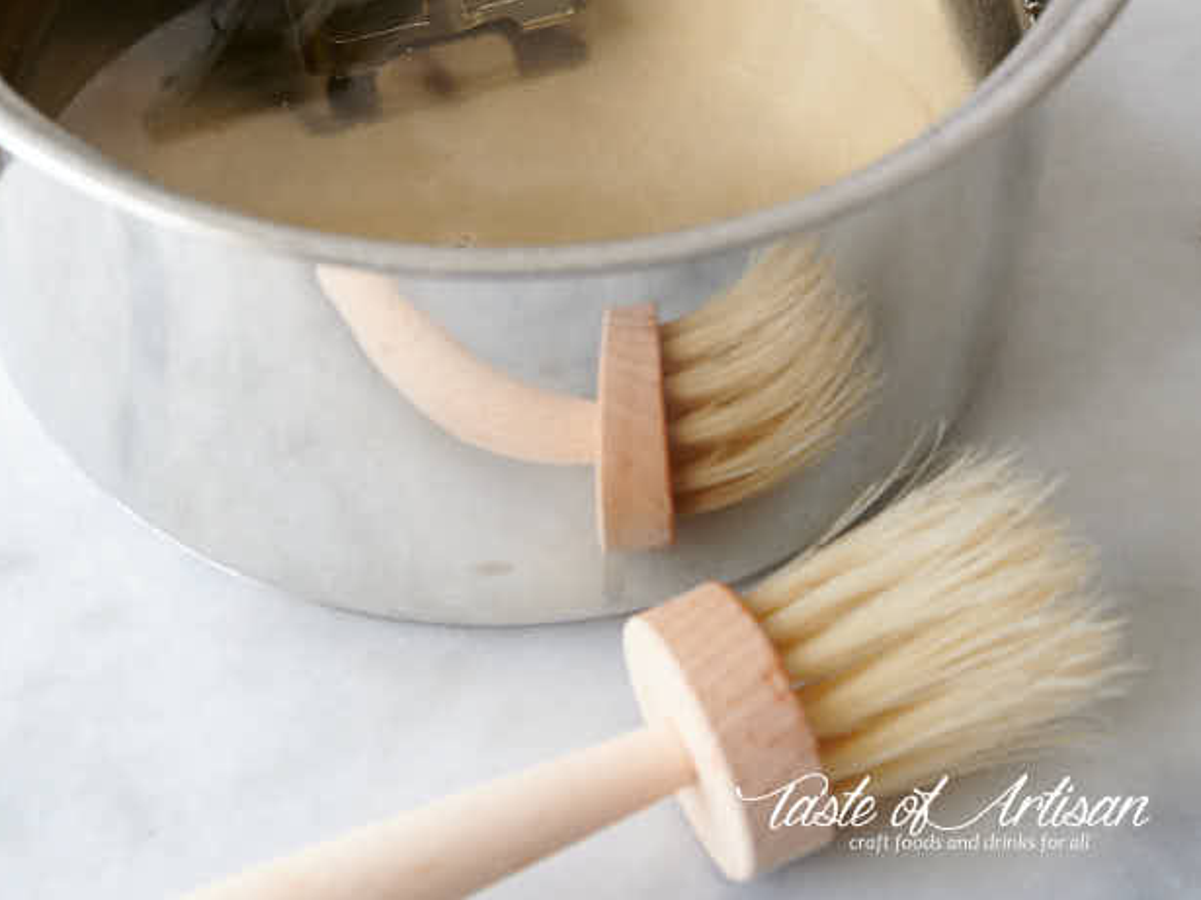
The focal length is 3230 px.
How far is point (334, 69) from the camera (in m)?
0.52
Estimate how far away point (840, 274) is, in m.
0.41
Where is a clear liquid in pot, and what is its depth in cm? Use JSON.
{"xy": [592, 114], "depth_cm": 50.7}
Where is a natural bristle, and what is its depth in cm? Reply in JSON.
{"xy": [944, 629], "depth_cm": 42.1}
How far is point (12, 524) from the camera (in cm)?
47.0
